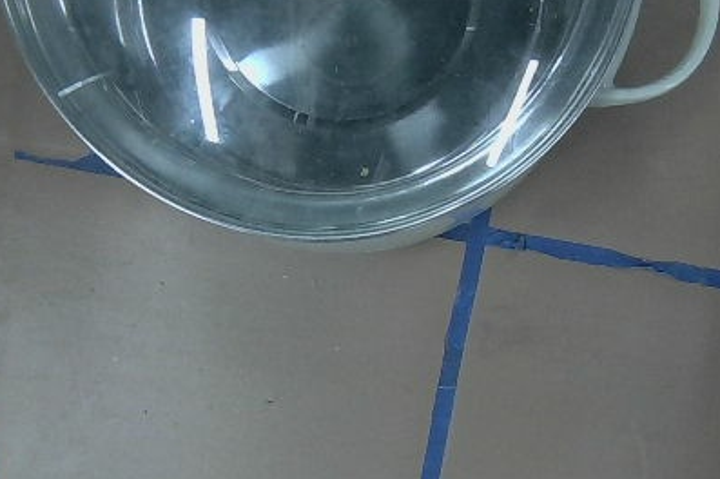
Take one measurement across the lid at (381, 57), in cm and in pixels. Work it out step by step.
Actual span ~ 21.7 cm
Edge pixels: (26, 57), (610, 57)
Span in the image = 610 - 26 = 584 px
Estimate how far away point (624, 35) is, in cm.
32.0
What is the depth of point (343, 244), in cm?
32.3
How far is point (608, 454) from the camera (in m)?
0.460
